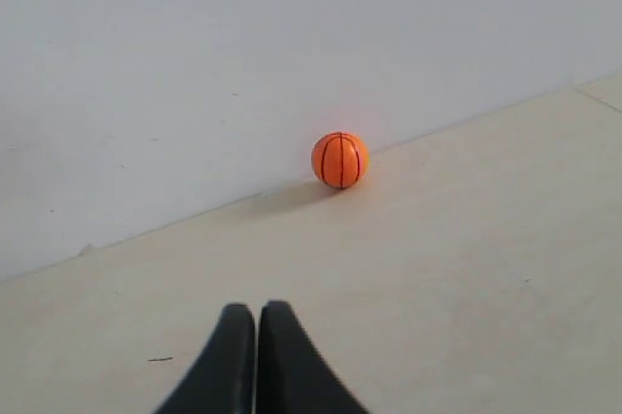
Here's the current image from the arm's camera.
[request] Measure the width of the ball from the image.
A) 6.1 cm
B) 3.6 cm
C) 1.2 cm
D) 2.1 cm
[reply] A
